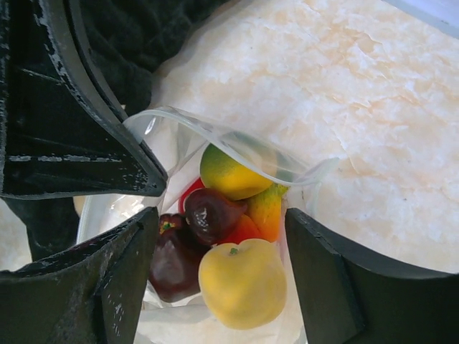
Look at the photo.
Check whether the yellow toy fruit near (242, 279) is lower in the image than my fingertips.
yes
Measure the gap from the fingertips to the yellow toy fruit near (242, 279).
2.3 inches
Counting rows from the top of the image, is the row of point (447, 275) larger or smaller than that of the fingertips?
larger
